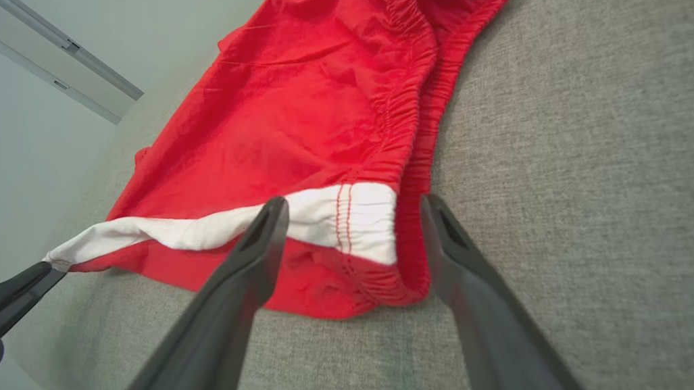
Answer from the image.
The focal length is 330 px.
- Of the point at <520, 164> and the point at <303, 112>, which lies nearer to the camera? Reply in plain English.
- Looking at the point at <520, 164> and the point at <303, 112>, what sits nearer the lens is the point at <520, 164>.
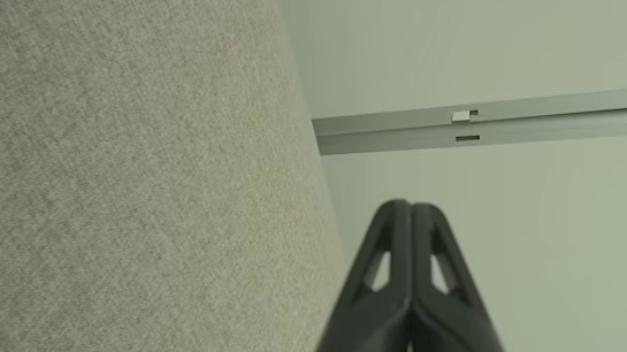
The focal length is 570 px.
- Of the point at <563, 304> and the point at <599, 170>, which lies nearer to the camera? Reply in plain English.
- Looking at the point at <563, 304> and the point at <599, 170>, what sits nearer the lens is the point at <599, 170>.
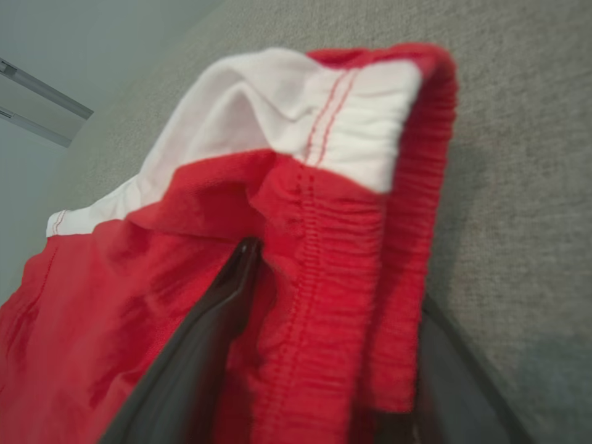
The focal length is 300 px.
- Of the point at <567, 409> and the point at <32, 51>, which lies nearer to the camera? Reply in plain English.
- Looking at the point at <567, 409> and the point at <32, 51>, what sits nearer the lens is the point at <567, 409>.
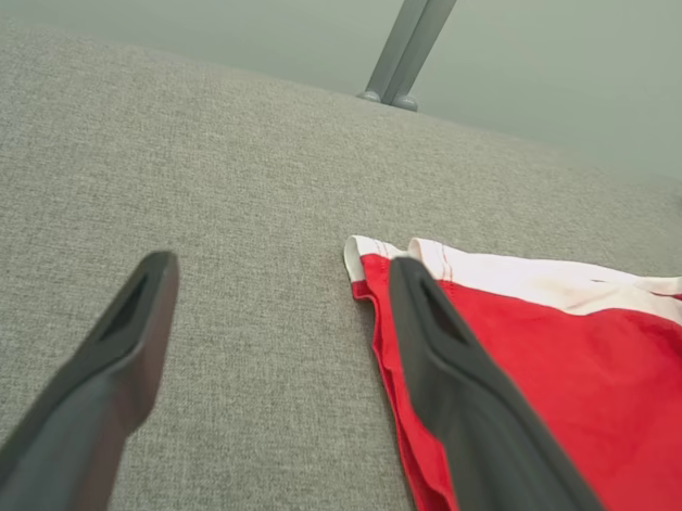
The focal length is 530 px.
- Of the point at <280, 136> and the point at <523, 163>, which lies nearer to the camera? Reply in plain English.
- Looking at the point at <280, 136> and the point at <523, 163>, what sits nearer the lens is the point at <280, 136>.
